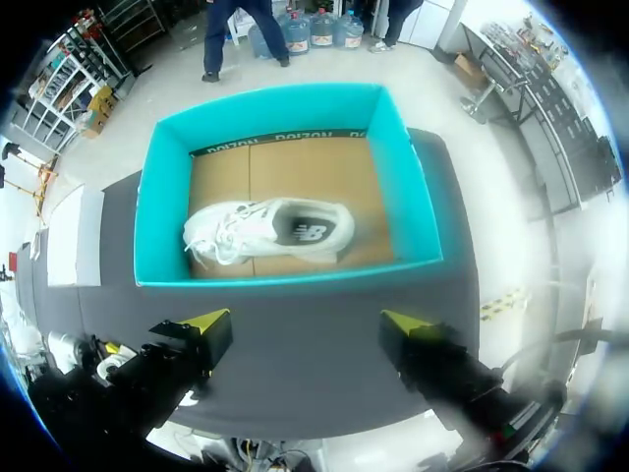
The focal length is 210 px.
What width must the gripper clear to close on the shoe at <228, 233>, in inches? 2.8
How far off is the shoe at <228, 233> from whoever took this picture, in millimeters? 279
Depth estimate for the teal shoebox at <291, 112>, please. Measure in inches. 12.5
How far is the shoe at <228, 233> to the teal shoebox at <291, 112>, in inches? 9.2
